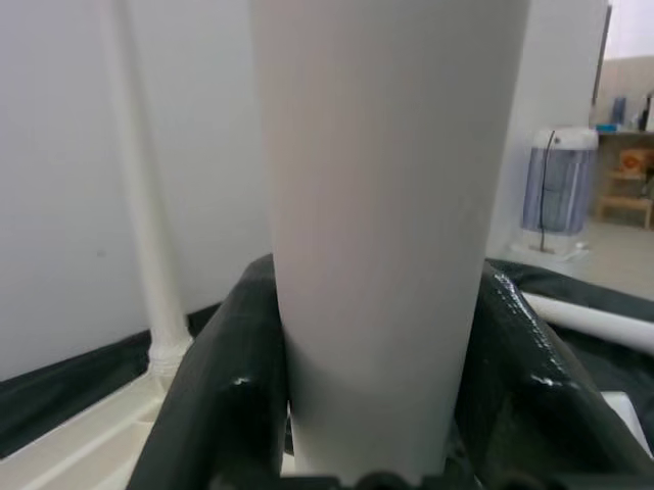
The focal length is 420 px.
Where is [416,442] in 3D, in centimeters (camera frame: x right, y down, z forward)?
(1.5, 3.4, 7.2)

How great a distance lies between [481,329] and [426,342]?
1.1 cm

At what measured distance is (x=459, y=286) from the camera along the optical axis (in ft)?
0.196

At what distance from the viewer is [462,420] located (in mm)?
72

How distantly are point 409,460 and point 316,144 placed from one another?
0.057 meters

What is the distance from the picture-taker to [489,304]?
0.218 feet

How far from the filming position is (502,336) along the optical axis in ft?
0.202

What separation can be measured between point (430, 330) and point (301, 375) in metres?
0.022

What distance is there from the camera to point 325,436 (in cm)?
7.2

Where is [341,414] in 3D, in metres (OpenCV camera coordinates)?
(0.002, 0.028, 0.067)

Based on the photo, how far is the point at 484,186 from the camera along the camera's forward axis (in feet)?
0.189

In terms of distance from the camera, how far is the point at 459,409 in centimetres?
7.3

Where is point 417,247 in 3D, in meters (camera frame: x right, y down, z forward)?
(0.012, 0.000, 0.056)

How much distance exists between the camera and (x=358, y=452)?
0.071 m

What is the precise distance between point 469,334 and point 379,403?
18 mm

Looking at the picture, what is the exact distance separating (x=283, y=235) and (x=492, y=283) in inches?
1.44

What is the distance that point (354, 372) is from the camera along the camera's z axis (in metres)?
0.062

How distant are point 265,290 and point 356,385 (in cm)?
2.1
